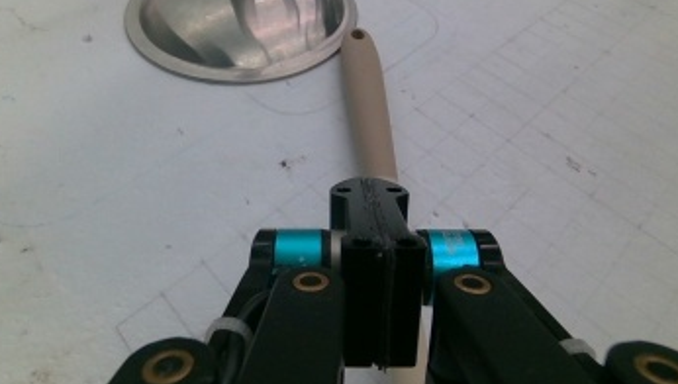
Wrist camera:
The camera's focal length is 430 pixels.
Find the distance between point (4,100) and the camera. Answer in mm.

213 mm

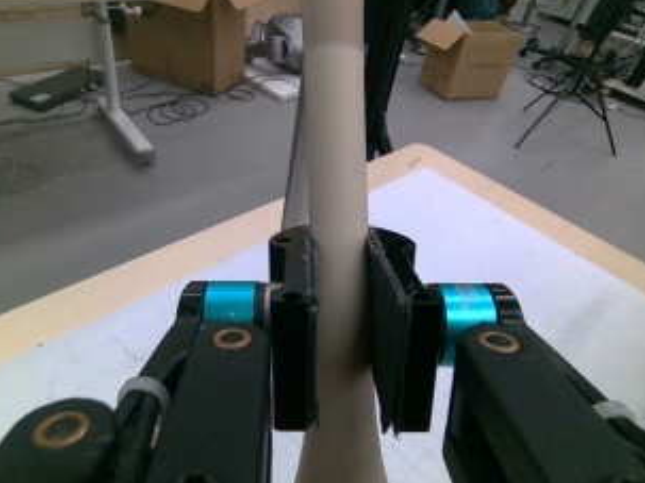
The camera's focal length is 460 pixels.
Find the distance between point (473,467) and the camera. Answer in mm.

71 mm

